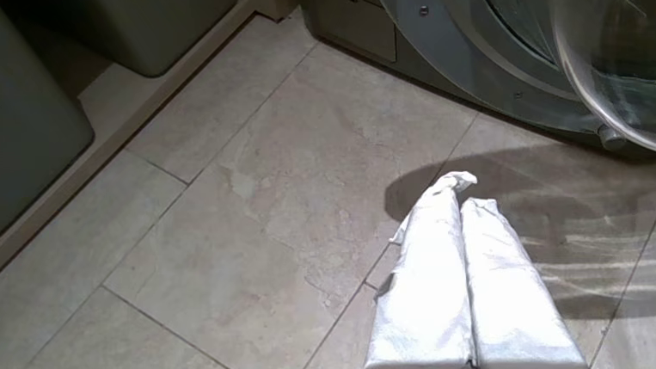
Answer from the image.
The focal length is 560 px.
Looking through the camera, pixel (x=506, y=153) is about 88 cm away.
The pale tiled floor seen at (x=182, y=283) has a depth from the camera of 84 cm.
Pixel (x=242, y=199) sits 91 cm from the camera.
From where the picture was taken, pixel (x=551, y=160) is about 87 cm away.
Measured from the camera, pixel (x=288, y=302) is 80 cm away.
